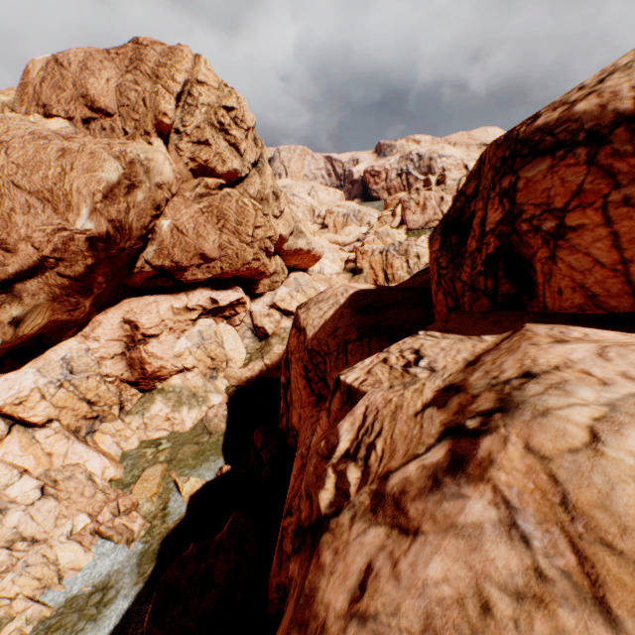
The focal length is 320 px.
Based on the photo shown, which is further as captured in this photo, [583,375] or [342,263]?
[342,263]

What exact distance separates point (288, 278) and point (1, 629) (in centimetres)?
3614

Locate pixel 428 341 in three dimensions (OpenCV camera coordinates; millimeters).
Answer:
(3261, 717, 9359)

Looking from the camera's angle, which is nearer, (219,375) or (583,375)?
(583,375)

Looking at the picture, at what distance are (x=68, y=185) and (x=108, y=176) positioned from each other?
9.16ft

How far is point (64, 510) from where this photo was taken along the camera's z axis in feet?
68.1

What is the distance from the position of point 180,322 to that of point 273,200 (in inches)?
692

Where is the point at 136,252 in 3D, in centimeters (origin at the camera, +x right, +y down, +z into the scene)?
(-1691, -607, 2966)

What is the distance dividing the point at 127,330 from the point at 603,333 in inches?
1281

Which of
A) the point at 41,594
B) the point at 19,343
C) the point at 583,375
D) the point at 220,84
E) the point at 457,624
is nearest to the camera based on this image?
the point at 457,624

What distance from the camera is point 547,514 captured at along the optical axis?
11.8ft

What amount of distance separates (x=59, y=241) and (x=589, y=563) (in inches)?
1109

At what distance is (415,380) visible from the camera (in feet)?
25.1

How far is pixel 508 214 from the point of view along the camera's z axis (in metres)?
9.08

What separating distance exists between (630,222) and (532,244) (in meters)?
2.10

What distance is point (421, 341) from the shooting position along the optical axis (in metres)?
9.48

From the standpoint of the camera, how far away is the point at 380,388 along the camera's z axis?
7.76 m

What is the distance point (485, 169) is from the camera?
34.2ft

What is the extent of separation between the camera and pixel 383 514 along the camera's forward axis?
476cm

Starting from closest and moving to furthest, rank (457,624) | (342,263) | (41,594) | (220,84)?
(457,624)
(41,594)
(220,84)
(342,263)

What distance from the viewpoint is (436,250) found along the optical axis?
1416 cm

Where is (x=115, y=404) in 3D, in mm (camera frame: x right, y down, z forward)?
(-18025, 7750, 28344)

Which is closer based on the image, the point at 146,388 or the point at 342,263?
the point at 146,388
